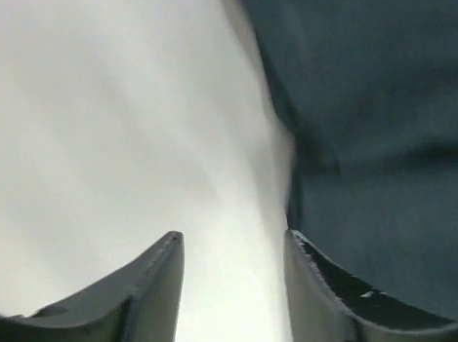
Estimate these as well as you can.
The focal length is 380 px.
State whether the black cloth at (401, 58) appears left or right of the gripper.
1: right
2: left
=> 1
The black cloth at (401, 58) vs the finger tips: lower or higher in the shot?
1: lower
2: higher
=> 2
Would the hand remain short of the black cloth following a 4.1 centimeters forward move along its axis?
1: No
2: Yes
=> 2
